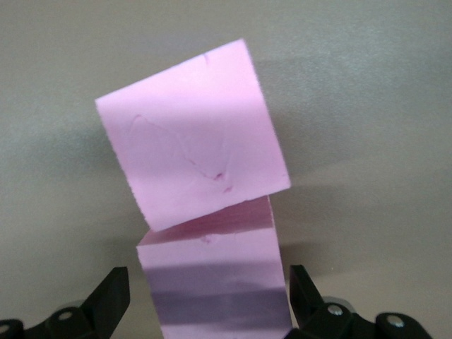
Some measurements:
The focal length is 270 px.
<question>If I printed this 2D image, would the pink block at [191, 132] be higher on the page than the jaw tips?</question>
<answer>yes</answer>
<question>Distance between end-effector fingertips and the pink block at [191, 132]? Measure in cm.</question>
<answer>9.4</answer>
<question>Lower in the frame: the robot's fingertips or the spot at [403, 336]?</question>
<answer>the spot at [403, 336]</answer>
